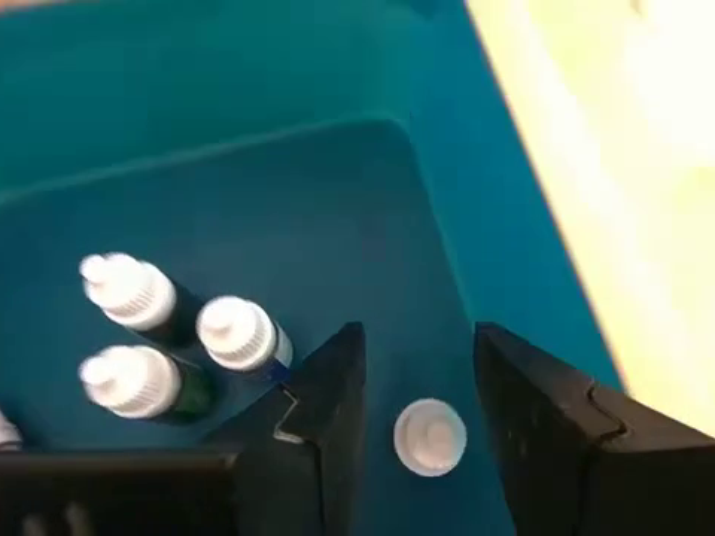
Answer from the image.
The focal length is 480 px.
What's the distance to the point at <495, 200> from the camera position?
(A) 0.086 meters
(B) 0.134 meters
(B)
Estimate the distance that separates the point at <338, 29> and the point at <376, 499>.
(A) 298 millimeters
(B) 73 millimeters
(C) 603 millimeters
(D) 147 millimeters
(D)
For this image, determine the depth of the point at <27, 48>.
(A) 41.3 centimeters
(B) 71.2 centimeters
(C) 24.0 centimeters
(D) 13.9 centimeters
(D)
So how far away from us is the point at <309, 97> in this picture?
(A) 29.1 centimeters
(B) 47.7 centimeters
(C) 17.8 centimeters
(C)
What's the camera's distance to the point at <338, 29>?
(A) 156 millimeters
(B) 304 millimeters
(A)
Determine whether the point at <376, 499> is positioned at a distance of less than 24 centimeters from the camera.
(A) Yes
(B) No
(A)
